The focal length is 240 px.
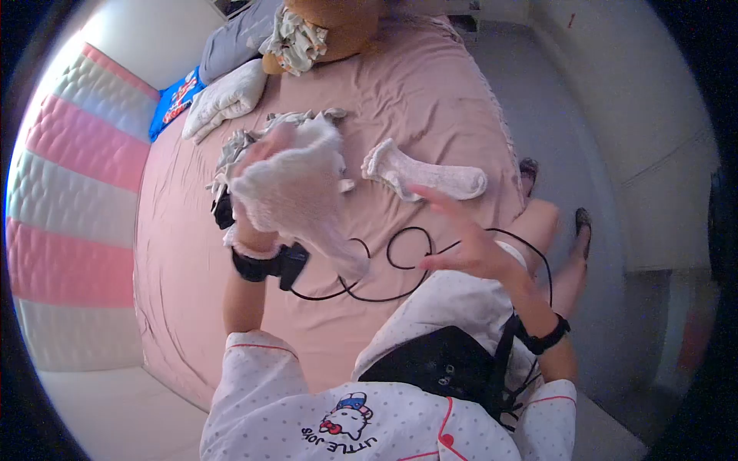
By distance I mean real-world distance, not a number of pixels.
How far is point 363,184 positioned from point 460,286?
332 millimetres

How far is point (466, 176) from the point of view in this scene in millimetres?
480

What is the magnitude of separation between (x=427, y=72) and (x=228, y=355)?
0.811 meters

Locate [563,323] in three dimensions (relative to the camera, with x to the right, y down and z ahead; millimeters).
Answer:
(270, 132, 219)

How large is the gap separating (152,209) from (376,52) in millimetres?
1194

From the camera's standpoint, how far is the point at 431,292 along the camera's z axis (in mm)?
426

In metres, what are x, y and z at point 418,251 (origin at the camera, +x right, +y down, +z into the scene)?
(0.112, 0.054, 0.506)

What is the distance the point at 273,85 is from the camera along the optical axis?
2.363ft

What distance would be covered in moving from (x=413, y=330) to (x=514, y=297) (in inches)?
7.21

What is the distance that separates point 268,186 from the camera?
15.4 cm

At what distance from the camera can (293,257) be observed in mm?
289

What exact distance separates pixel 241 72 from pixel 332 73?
380mm

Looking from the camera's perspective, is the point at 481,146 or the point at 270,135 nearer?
the point at 270,135

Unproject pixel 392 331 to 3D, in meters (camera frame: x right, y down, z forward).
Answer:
(0.046, 0.192, 0.406)

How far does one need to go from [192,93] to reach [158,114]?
38.7 cm

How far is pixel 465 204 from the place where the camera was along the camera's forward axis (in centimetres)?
49.1

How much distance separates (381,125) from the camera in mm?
590

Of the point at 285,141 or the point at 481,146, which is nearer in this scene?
the point at 285,141

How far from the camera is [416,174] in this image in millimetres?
511

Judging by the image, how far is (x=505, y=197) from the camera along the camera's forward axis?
0.477 metres
